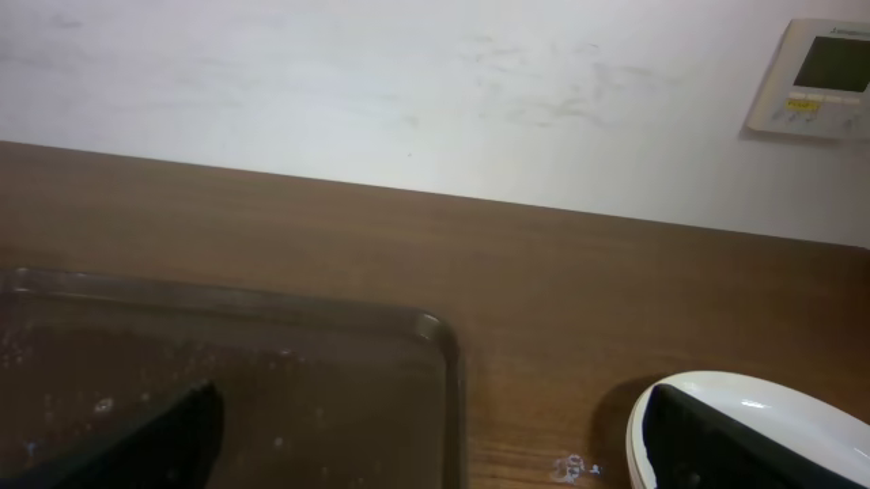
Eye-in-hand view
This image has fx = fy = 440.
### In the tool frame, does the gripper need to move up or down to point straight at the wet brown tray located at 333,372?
down

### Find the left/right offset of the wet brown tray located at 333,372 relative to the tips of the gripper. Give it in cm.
7.2cm to the left

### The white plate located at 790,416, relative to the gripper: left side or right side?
right

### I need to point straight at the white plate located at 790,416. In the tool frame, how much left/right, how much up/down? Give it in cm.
25.0cm to the right, 16.5cm down

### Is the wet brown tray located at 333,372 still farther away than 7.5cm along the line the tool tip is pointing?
yes

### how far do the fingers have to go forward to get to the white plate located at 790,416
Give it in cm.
15.7cm

